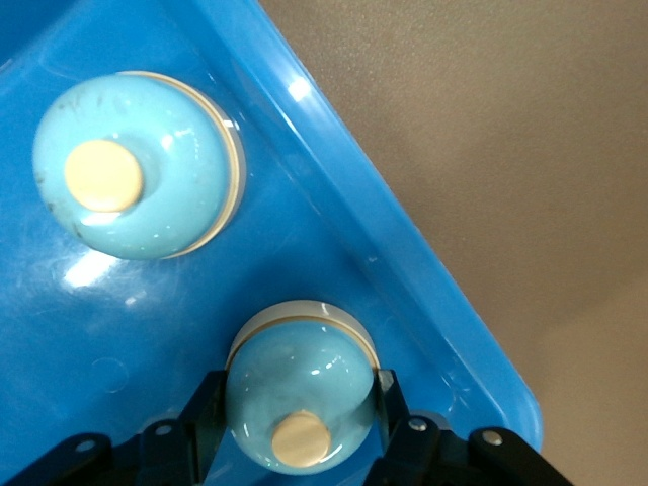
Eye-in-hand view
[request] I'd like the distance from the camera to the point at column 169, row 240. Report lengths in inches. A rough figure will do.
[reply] The camera is 5in from the point at column 169, row 240.
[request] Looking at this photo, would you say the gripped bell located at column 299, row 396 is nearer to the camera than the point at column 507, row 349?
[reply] Yes.
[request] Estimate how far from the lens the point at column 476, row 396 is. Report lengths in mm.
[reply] I'd estimate 142mm.
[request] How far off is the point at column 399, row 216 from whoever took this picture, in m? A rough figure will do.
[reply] Around 0.12m.
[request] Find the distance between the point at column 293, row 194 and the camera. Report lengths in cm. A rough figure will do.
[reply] Approximately 15cm.
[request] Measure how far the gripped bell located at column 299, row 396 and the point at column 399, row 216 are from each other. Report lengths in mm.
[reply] Approximately 67mm.
